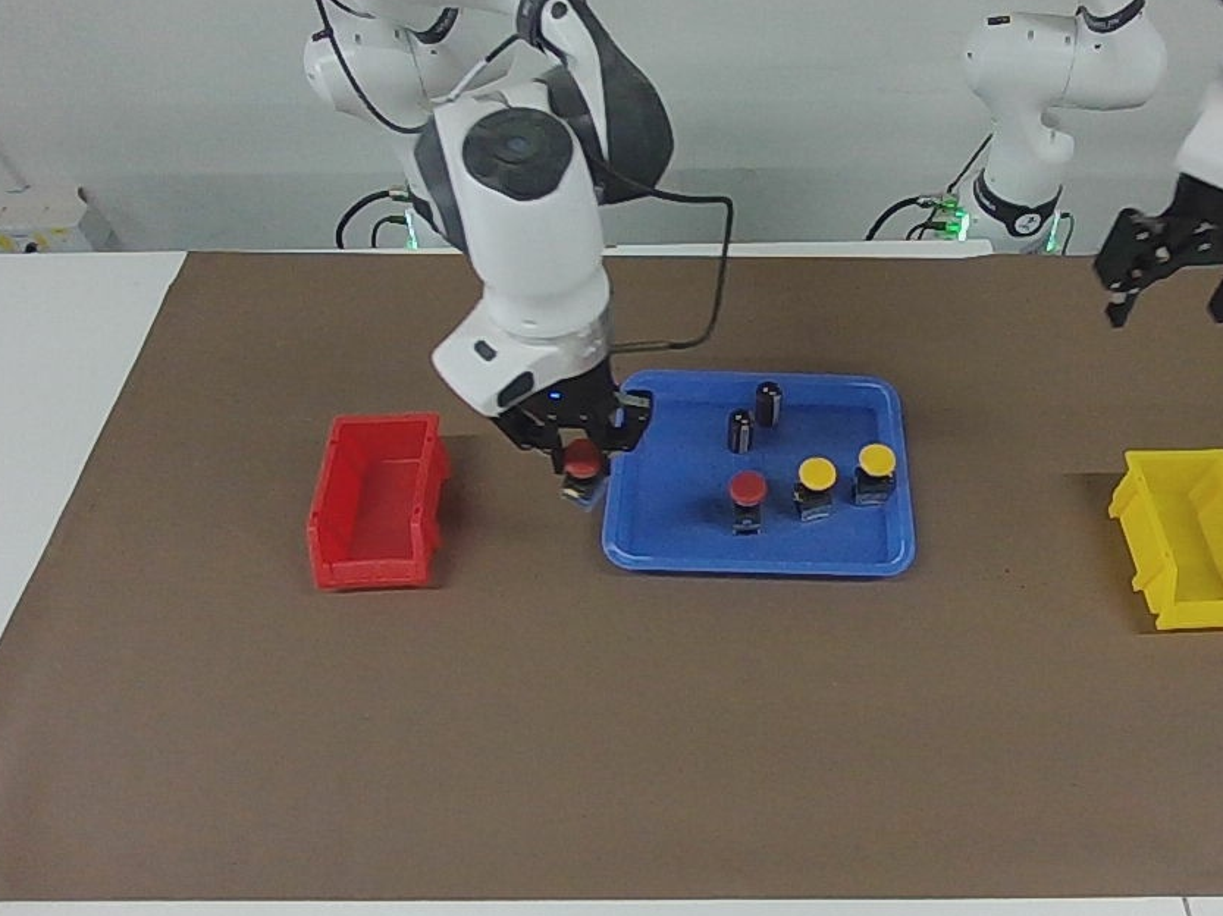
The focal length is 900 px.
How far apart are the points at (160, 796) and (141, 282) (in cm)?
69.4
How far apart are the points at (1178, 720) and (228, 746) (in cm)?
91.0
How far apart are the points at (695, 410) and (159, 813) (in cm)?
65.9
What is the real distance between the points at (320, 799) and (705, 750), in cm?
35.4
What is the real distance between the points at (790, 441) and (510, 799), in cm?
48.8
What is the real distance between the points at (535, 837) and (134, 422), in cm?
69.3
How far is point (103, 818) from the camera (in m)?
0.81
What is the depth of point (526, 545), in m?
0.98
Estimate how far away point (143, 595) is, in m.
0.94
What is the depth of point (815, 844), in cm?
80.7
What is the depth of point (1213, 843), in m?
0.81
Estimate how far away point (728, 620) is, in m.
0.93
